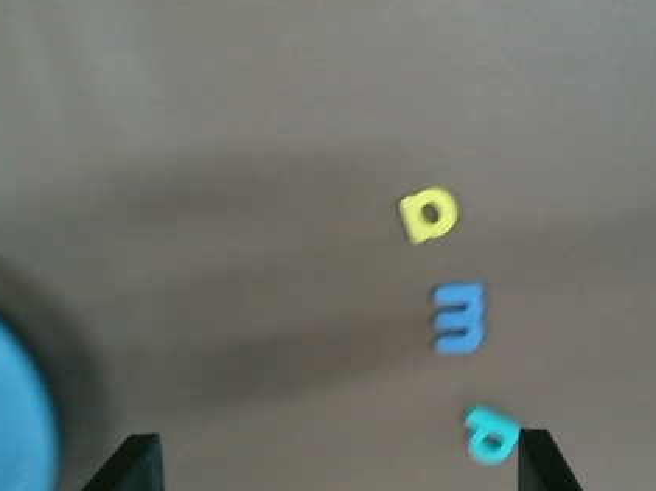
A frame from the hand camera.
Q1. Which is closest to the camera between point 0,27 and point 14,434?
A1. point 0,27

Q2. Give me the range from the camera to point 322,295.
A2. 0.319 meters

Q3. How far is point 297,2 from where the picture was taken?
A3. 0.283 meters

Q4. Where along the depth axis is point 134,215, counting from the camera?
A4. 0.312 meters

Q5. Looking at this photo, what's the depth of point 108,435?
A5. 0.344 meters

